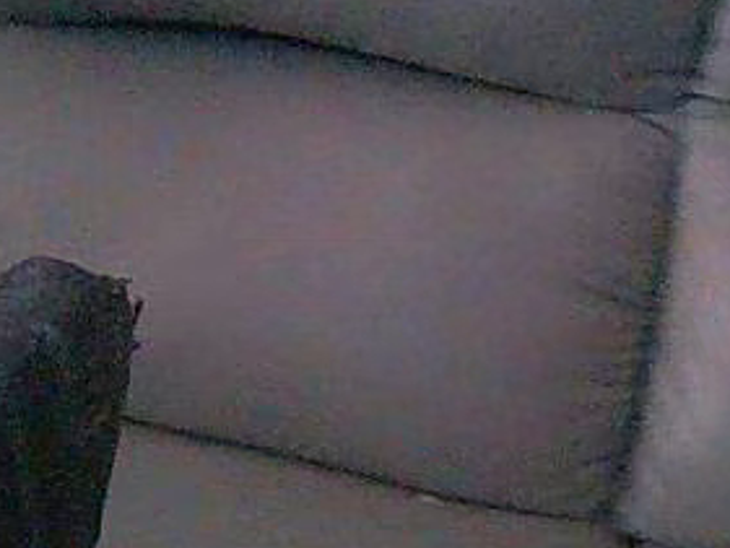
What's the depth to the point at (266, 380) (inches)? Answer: Approximately 26.2 in
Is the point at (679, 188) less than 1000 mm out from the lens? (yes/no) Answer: Yes
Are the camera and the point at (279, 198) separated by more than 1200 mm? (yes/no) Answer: No
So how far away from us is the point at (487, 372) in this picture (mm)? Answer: Approximately 653 mm
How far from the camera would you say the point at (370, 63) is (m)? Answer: Approximately 0.663 m
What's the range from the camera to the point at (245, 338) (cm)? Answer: Approximately 66.4 cm
